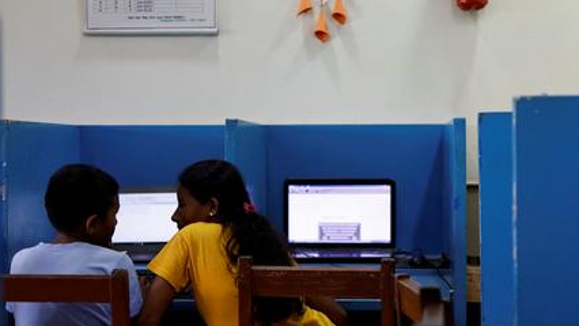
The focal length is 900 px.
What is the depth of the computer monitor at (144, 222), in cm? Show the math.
Endpoints: (142, 189), (142, 266)
Actual span ≈ 27.5 cm
Span in pixels = 266 - 189 = 77 px
Depth = focal length * actual span / span in pixels = 900 * 27.5 / 77 = 321.4 cm
